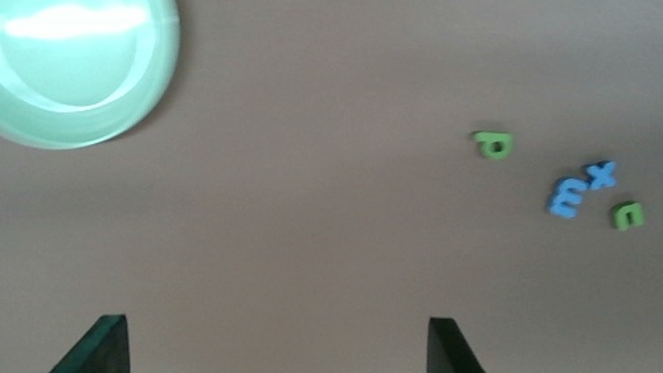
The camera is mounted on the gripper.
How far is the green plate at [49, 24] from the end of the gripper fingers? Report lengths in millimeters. 389 mm
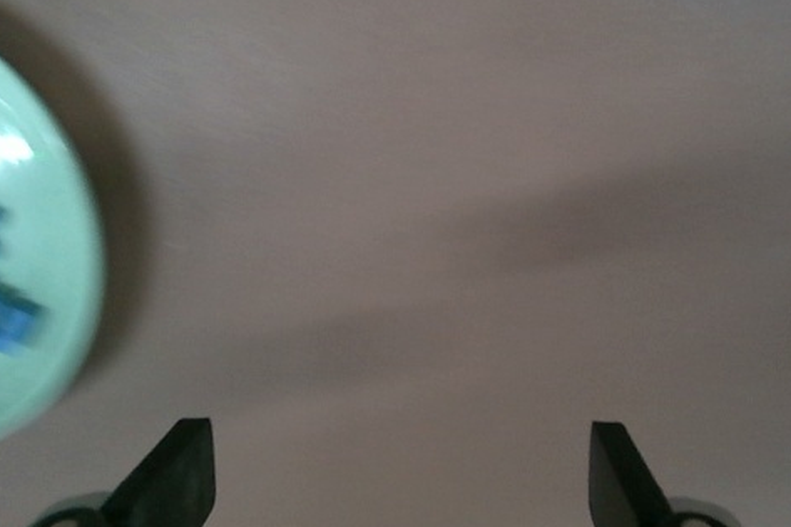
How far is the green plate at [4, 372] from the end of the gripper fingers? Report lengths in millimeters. 224 mm
